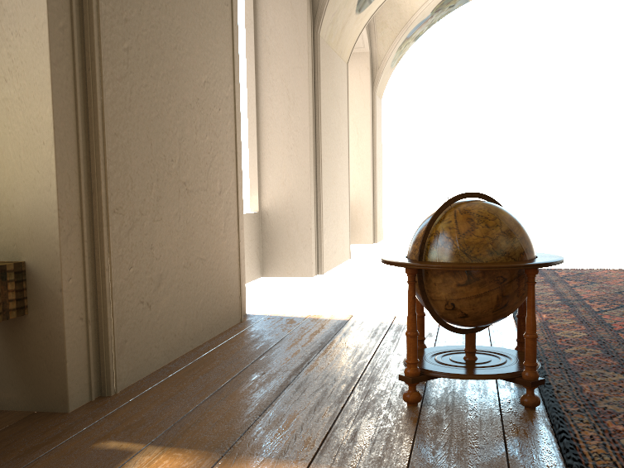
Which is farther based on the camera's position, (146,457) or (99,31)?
(99,31)

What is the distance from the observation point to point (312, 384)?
5.53m

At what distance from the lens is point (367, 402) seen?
505 centimetres

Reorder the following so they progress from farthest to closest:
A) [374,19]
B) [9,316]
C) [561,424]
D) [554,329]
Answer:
[374,19], [554,329], [9,316], [561,424]

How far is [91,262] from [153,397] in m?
1.07

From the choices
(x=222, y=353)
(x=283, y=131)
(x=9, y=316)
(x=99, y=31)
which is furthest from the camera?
(x=283, y=131)

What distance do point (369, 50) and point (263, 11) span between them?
26.0 ft

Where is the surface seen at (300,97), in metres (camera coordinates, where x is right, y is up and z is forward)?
(-0.20, 2.29, 12.52)

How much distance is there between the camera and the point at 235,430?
4.50 meters

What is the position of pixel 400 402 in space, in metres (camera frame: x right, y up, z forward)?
(0.61, -1.17, 5.03)

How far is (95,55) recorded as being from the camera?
17.2 feet

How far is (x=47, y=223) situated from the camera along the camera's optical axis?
492 cm

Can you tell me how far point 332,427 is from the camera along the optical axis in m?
4.55

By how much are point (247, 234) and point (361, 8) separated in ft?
18.8

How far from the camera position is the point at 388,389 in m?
5.38

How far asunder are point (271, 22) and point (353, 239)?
891 centimetres

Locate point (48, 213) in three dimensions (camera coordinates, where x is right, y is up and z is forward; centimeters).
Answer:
(-173, 13, 491)

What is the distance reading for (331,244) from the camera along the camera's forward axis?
1392 cm

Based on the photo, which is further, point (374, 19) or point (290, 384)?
point (374, 19)

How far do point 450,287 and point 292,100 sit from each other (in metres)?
8.24

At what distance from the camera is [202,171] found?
7.25m

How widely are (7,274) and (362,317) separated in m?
4.52

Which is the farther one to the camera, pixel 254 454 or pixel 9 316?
pixel 9 316
